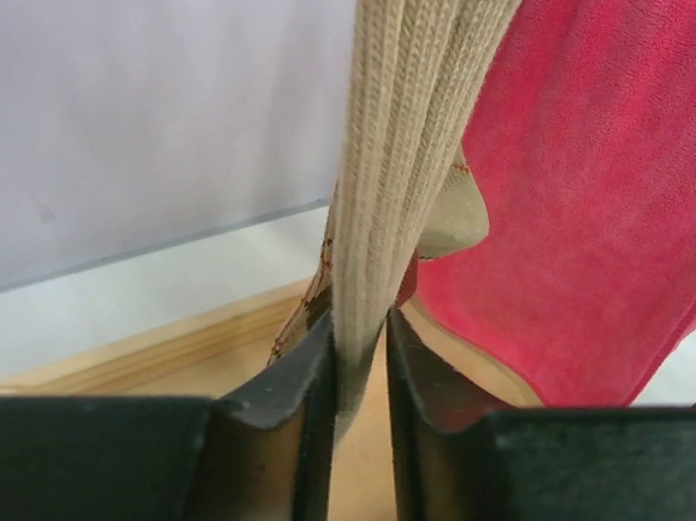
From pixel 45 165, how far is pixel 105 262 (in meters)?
0.116

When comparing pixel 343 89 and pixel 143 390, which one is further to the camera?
pixel 343 89

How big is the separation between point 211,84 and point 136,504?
460 mm

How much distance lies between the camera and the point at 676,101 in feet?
0.816

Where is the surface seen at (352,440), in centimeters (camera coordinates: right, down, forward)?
(0.4, 14.8, 38.7)

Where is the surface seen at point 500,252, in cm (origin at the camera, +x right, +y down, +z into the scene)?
(12.4, -0.7, 37.9)

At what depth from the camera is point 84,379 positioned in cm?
35.6

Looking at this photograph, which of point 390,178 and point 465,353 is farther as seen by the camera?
point 465,353

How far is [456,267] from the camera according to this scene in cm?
42.3

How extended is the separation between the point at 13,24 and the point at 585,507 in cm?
43.5

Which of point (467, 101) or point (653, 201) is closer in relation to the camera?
point (467, 101)

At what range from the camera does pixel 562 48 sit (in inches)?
10.77

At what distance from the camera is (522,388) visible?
0.436 metres

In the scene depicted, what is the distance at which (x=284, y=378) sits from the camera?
9.2 cm

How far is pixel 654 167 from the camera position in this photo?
27.1 centimetres

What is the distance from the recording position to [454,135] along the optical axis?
0.095 metres

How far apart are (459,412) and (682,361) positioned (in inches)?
22.48

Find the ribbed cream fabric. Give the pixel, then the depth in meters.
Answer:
(388,148), 0.089 meters
